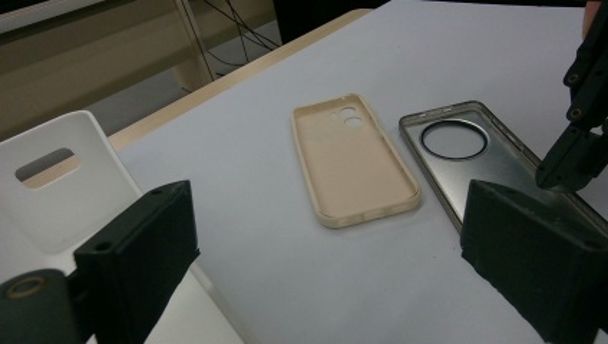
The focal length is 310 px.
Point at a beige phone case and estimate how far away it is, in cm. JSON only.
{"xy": [363, 188], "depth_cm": 25.5}
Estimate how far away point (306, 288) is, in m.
0.199
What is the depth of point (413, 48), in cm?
43.3
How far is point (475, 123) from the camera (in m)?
0.288
